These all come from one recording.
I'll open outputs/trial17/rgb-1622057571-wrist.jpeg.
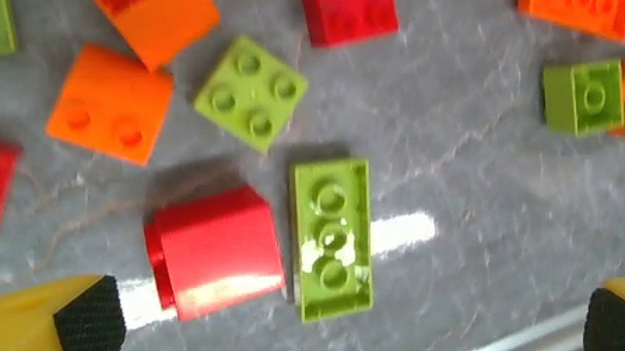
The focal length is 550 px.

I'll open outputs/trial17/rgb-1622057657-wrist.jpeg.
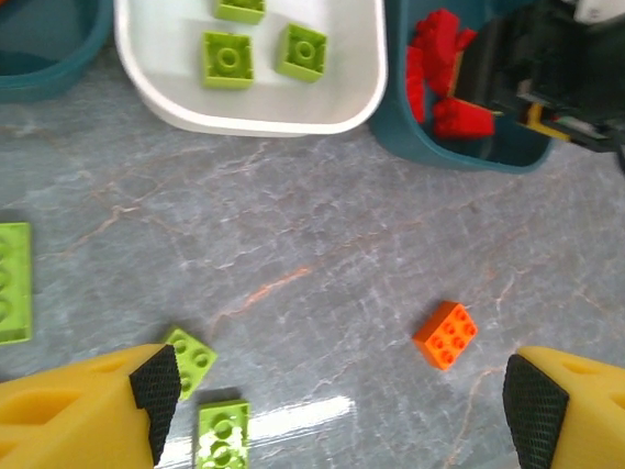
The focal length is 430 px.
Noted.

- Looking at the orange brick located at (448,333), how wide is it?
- The orange brick located at (448,333): about 4.0 cm.
